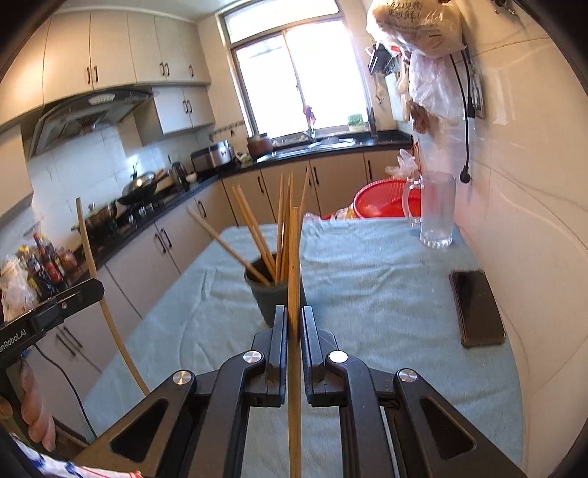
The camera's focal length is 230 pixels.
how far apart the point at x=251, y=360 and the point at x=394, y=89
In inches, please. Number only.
67.0
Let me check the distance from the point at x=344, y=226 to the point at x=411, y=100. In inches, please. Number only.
25.6
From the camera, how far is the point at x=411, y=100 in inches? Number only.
25.6
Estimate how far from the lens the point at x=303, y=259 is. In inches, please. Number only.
19.3
